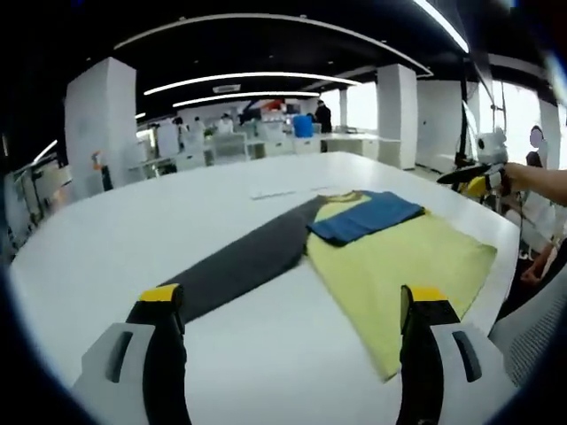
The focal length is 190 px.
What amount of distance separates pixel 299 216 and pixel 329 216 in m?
0.065

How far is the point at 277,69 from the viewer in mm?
4214

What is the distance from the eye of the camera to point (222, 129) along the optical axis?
17.612 feet

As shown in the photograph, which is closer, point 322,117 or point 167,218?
point 167,218

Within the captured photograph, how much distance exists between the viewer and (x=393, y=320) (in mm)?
168

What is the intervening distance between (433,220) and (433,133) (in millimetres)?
5024

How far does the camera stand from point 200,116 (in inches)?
227.07

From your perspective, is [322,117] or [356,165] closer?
[356,165]

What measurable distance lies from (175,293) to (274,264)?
0.199 m

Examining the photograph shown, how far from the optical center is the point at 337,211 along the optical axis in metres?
0.423

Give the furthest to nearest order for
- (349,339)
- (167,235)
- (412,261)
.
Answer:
1. (167,235)
2. (412,261)
3. (349,339)

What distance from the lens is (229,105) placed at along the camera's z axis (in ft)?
19.437

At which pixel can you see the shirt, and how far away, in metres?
(407, 266), 0.249 metres

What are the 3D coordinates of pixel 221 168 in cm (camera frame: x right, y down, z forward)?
(-35.3, -20.1, 89.6)

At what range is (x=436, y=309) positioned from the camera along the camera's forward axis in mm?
61

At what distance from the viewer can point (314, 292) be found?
8.98 inches

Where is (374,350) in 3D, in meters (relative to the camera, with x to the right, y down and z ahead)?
(0.087, 0.149, 0.140)

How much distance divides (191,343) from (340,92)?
23.345 feet
